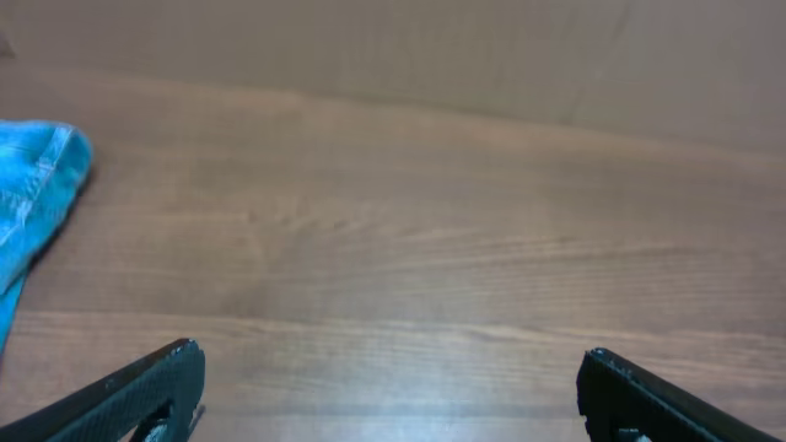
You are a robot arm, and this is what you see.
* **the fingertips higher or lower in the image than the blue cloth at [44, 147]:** lower
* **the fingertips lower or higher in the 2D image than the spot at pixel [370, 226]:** lower
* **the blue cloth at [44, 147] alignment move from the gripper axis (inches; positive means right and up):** -12.6, -1.0
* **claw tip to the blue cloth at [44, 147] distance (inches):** 16.8
